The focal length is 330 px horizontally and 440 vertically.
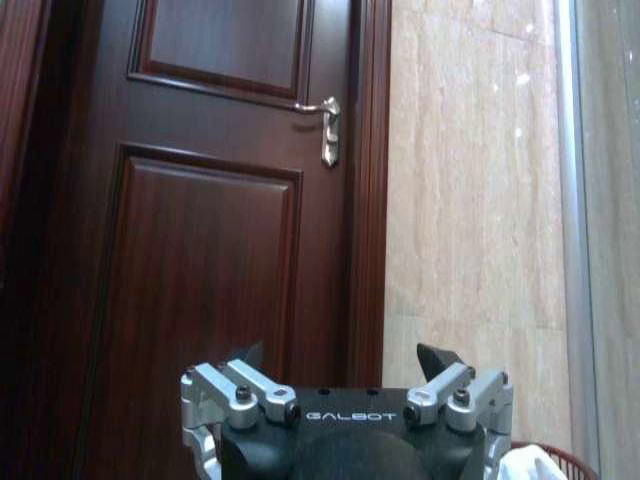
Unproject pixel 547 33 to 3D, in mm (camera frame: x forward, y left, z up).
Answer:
(925, -641, 452)

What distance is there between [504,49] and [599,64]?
0.978ft

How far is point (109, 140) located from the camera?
0.77m

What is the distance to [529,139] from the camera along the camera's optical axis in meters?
0.86

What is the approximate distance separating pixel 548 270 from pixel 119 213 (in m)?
1.05

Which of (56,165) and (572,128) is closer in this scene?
(56,165)

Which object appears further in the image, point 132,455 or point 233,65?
point 233,65

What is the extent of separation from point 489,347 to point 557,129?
50.3 centimetres

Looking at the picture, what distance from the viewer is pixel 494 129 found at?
0.85 m

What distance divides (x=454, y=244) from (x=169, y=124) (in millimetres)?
732

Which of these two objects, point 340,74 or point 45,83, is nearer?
point 45,83

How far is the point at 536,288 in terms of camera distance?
804 millimetres

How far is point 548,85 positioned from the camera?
901mm

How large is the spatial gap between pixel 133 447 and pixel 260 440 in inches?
29.95

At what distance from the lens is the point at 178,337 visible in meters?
0.75

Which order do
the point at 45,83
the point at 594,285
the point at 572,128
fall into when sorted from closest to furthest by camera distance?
1. the point at 45,83
2. the point at 594,285
3. the point at 572,128

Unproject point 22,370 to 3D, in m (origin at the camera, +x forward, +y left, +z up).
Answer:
(0.667, 0.623, -0.197)

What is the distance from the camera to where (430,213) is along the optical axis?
0.78 m

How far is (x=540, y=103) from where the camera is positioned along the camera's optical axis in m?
0.89

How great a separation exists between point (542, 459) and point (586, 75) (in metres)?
0.76

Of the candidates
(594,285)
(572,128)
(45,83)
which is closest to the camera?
(45,83)

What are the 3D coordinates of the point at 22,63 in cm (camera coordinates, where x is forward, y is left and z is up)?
(64.7, 60.3, 26.9)

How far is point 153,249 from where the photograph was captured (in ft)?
2.48
